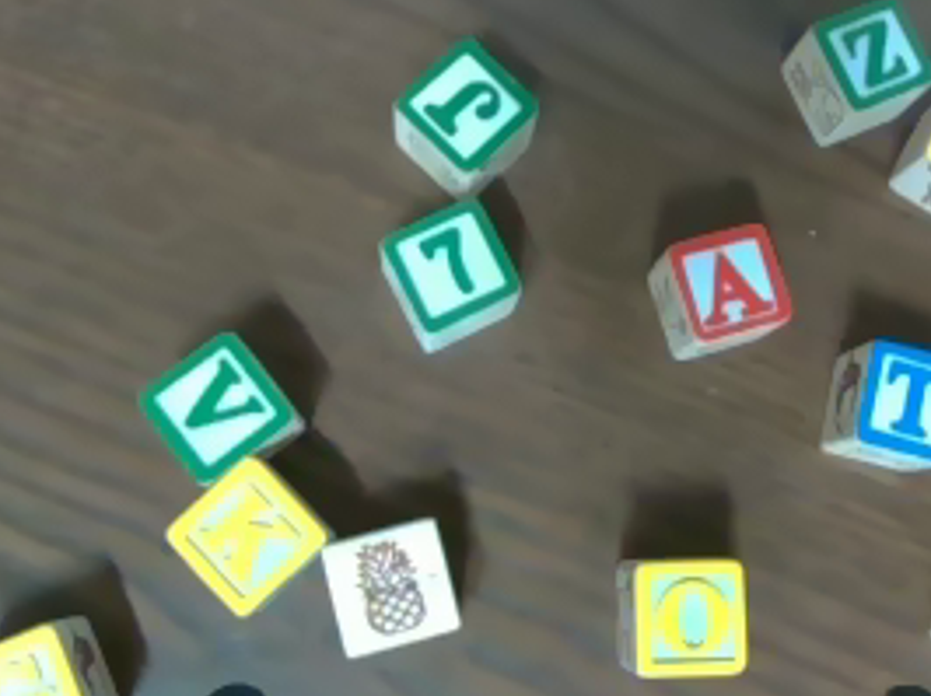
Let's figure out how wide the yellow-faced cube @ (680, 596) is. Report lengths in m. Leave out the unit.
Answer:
0.033
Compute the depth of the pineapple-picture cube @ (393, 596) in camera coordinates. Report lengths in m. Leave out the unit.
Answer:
0.293
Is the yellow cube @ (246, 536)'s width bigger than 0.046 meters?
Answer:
No.
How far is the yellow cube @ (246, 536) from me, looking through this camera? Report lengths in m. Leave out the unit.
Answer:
0.292
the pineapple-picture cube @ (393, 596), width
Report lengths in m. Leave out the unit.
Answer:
0.030
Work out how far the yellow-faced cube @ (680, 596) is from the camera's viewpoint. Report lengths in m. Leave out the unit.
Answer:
0.303
